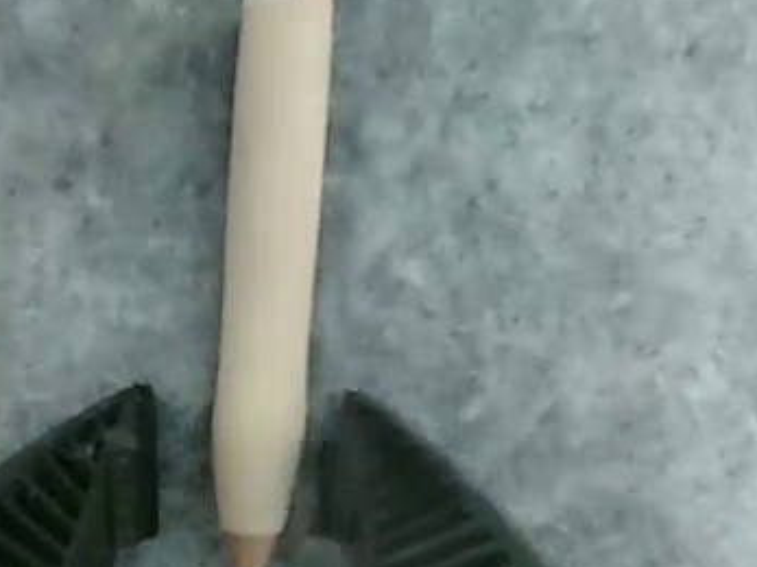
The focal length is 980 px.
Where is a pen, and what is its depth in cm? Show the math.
Position in the image: (273, 225)
Endpoints: (229, 154), (320, 161)
Size in the image = sqrt((320 - 229)^2 + (161 - 154)^2) = 91 px
Real size ≈ 1.1 cm
Distance from the camera = focal length * real size / size in the image = 980 * 1.1 / 91 = 11.8 cm
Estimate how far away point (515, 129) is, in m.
0.13
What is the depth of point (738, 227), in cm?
13.6
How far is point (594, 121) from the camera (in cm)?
13.2
